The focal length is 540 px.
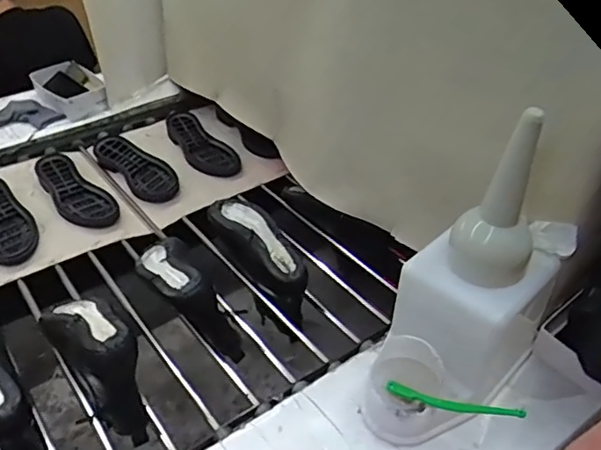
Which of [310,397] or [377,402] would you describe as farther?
[310,397]

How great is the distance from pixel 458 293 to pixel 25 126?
99.8 cm

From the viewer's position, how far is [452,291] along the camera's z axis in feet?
1.968

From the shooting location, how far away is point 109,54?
47.86 inches

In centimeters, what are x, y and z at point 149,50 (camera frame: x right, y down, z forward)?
(-35.1, -40.6, 126.5)

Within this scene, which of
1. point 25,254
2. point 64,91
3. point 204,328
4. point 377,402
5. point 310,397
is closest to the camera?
point 377,402

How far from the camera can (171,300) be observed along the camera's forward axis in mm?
726

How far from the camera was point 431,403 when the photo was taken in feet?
1.921

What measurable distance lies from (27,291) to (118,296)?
0.143m

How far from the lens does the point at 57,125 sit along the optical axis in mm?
1183

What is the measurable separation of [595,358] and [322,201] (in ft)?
1.433

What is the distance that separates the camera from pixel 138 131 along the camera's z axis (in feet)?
3.955

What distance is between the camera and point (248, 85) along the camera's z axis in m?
0.990

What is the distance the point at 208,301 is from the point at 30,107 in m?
0.755

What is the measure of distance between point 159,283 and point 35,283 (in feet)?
0.806

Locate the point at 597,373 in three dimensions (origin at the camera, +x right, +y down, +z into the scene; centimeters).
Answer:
(31.7, 15.8, 58.0)

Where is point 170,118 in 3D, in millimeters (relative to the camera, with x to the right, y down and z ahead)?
(-289, -236, 1202)

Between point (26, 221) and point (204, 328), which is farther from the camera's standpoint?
point (26, 221)

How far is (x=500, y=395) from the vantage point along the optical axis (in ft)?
2.189

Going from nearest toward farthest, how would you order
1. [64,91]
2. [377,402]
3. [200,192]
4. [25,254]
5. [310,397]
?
[377,402] < [310,397] < [25,254] < [200,192] < [64,91]

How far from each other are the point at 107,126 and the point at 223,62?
367 mm

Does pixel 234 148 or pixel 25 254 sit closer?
pixel 25 254

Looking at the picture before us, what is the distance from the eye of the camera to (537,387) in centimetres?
67.1
